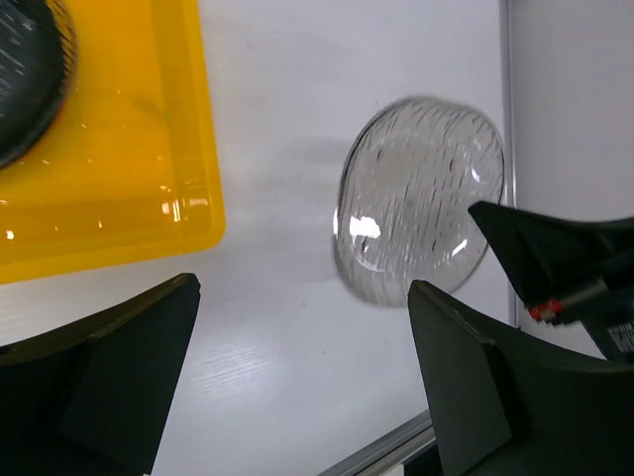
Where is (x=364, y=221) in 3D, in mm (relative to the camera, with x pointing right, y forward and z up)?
(31, 256, 13)

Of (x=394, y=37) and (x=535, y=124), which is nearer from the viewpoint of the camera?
(x=394, y=37)

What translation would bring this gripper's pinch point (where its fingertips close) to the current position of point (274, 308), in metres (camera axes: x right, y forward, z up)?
(-0.036, 0.236, -0.050)

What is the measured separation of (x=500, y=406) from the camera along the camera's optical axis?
0.074 m

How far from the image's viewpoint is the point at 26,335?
26.6 centimetres

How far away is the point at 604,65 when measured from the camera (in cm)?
59.4

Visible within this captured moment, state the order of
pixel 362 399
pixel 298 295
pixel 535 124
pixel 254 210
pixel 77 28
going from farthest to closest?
pixel 535 124 > pixel 362 399 > pixel 298 295 > pixel 254 210 > pixel 77 28

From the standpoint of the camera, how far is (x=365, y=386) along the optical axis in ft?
1.527

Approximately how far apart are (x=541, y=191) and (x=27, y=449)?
777mm

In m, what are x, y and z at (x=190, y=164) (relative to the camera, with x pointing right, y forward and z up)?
(-0.095, 0.293, 0.058)

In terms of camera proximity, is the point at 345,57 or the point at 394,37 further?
the point at 394,37

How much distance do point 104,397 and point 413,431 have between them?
1.700 feet

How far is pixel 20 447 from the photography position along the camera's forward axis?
0.216 feet

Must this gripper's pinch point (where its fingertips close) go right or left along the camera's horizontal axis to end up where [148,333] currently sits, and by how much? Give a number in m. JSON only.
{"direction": "left", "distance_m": 0.041}

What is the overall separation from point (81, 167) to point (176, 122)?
0.249 feet

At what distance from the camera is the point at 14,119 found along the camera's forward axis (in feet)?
0.712

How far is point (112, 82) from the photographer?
28.9 cm

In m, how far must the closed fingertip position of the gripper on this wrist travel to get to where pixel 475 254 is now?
0.198

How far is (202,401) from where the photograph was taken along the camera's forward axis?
0.344 metres

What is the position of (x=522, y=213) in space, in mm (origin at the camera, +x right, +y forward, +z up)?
(149, 280, 20)

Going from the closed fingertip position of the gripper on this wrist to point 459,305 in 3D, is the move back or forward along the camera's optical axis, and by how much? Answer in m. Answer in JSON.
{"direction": "back", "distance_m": 0.040}

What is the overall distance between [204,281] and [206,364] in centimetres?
7.5

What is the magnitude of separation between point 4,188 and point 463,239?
321mm

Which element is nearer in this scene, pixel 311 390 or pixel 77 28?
pixel 77 28

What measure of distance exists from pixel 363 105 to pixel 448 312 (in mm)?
384

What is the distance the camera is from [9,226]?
256 mm

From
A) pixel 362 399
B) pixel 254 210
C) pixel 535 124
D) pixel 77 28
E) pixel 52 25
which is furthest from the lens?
pixel 535 124
